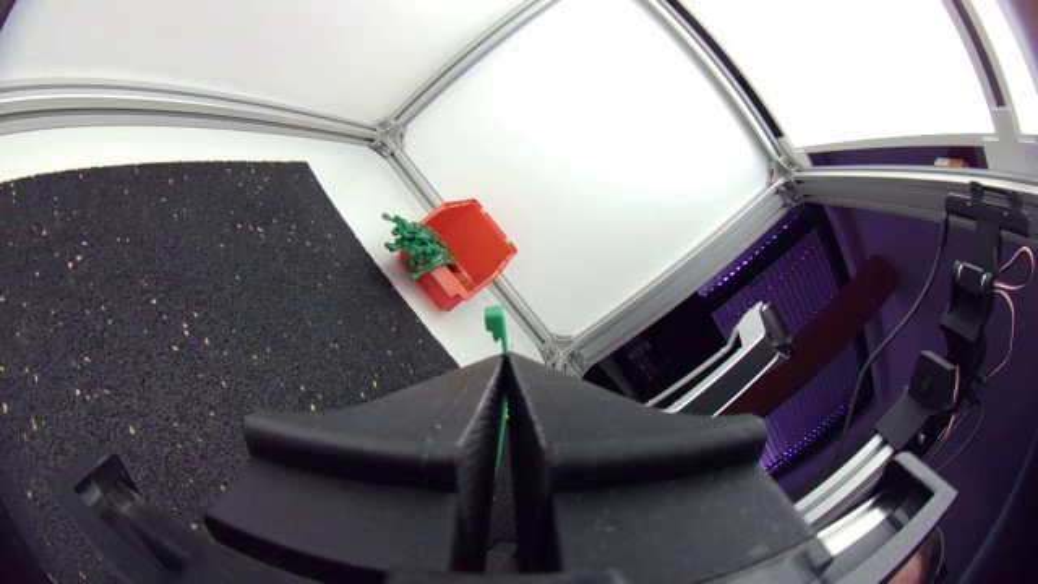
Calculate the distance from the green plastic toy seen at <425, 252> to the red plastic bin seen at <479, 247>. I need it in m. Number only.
0.285
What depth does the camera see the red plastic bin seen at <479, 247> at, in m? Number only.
0.764
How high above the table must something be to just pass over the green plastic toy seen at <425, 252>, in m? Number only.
0.092
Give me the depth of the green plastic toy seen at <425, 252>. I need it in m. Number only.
0.486
